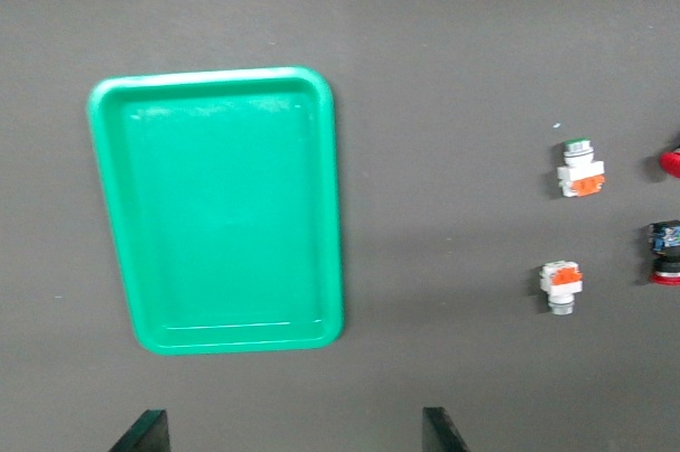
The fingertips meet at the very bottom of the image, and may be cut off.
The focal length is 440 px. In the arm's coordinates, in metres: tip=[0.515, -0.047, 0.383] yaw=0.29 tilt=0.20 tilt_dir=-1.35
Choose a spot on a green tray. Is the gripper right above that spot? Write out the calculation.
Green tray: at (217, 161)
Going straight down, the gripper lands at: (319, 237)
Error right in the picture: about -0.118 m
Error up in the picture: about 0.090 m
Picture right, in the arm's axes = (cos(yaw), sin(yaw)) = (cos(0.29), sin(0.29)) = (0.958, 0.286)
Picture up, in the arm's axes = (-sin(yaw), cos(yaw)) = (-0.286, 0.958)
Move = error right * picture right + error up * picture up = -0.118 * (0.958, 0.286) + 0.090 * (-0.286, 0.958) = (-0.139, 0.052) m
Target = tip + move = (0.515, -0.047) + (-0.139, 0.052) = (0.376, 0.005) m
Length of the move = sqrt((-0.139)^2 + 0.052^2) = 0.148 m
Lined up (within 0.02 m)? 0.148 >= 0.02, so no
